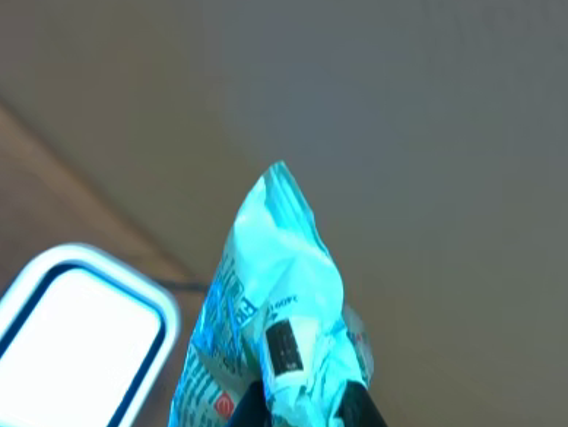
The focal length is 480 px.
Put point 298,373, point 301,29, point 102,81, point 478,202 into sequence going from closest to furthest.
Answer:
point 298,373
point 301,29
point 478,202
point 102,81

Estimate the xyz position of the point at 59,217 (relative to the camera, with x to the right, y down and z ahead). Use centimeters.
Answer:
(-16.0, 0.3, 34.7)

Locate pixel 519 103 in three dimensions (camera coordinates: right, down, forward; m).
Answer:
(0.110, -0.052, 0.217)

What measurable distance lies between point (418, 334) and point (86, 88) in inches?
11.24

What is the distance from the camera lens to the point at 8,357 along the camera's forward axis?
0.226m

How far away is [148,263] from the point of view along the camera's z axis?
0.382 metres

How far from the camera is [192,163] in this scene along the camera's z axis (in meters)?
0.319

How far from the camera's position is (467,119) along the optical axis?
23.1 centimetres

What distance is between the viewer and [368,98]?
0.798 feet

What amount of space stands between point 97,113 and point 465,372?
0.328m

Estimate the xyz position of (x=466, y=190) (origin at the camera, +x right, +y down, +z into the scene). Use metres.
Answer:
(0.101, -0.012, 0.257)

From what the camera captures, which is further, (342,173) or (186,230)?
(186,230)

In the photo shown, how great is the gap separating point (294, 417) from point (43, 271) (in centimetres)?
20.3

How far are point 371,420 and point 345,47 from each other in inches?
7.68

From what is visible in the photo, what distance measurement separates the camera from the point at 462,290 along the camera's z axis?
30.5 cm

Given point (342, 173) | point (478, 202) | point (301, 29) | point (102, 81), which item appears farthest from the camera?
point (102, 81)

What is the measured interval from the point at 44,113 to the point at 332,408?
329mm

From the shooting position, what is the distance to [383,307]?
345 millimetres

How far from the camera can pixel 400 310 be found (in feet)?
1.112

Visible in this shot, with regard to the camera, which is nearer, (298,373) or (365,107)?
(298,373)

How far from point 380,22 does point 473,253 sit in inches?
5.83

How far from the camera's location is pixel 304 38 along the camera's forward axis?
0.774ft

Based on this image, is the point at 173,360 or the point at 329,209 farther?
the point at 173,360
